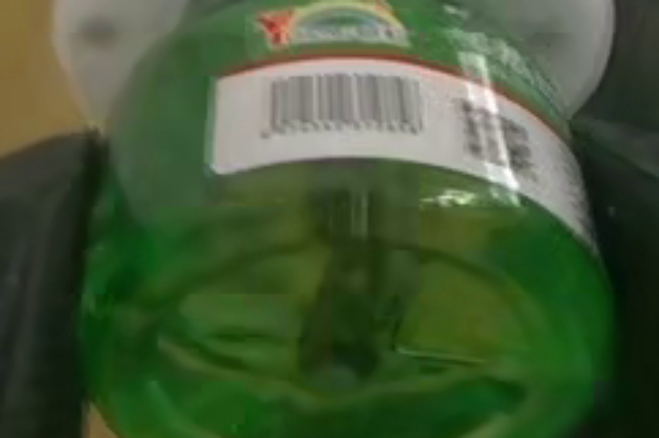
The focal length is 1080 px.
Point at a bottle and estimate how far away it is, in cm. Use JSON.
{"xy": [339, 270], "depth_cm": 8.0}
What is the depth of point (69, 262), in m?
0.083
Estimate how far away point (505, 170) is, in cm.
8.0
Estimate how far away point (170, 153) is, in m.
0.084
